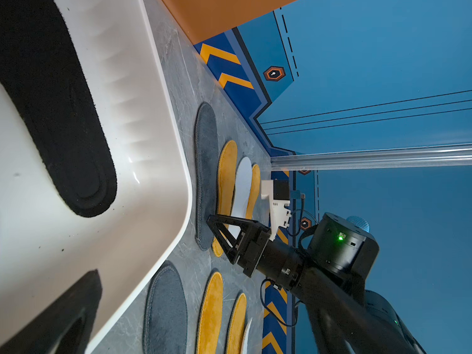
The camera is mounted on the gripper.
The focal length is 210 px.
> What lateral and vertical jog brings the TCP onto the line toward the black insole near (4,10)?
left 15.0 cm, up 11.2 cm
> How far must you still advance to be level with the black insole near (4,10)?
~12.7 cm
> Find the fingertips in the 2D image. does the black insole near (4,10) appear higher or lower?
higher
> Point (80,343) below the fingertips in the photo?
yes
